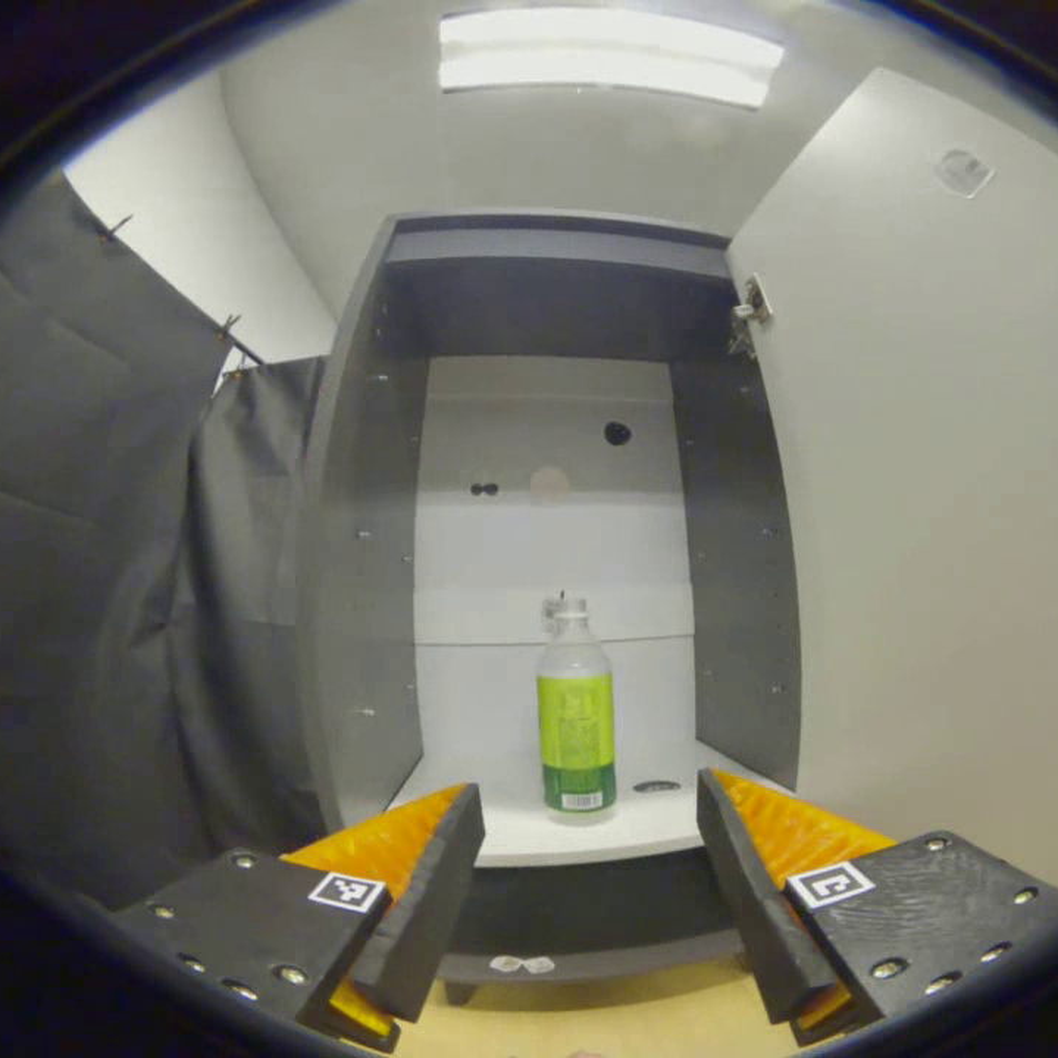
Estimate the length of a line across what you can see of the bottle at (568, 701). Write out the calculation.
Actual span ≈ 6.1 cm
Edges: (537, 703), (611, 700)
Span in the image = √((611 − 537)² + (703 − 700)²) = 74 px
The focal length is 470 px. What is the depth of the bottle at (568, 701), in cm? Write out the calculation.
Distance from the camera = focal length × actual span ÷ span in the image = 470 × 6.1 ÷ 74 = 38.7 cm
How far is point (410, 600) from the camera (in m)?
0.568
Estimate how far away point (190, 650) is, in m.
0.752
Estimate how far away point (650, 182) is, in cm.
159.2
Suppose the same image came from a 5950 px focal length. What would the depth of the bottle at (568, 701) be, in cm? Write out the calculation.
Distance from the camera = focal length × actual span ÷ span in the image = 5950 × 6.1 ÷ 74 = 490.5 cm
